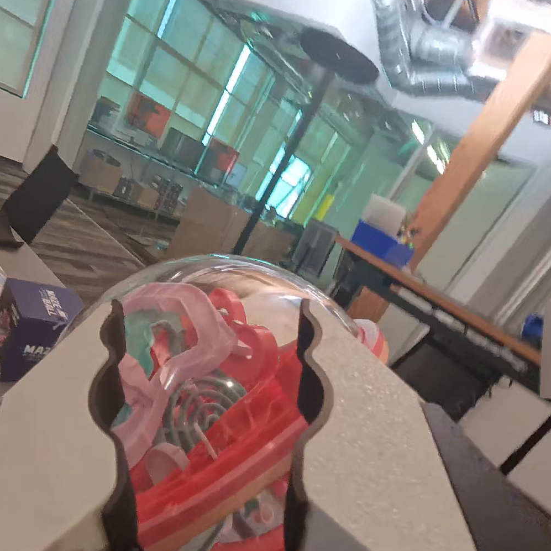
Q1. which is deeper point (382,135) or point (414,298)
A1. point (382,135)

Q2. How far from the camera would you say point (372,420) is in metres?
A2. 0.09 m

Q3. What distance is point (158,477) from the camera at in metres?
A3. 0.13 m

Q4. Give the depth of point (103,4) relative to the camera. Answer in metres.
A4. 5.12 m

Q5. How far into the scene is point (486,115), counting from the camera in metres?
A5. 3.04 m

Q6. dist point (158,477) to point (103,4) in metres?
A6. 6.09 m

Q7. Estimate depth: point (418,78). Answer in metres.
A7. 4.13 m

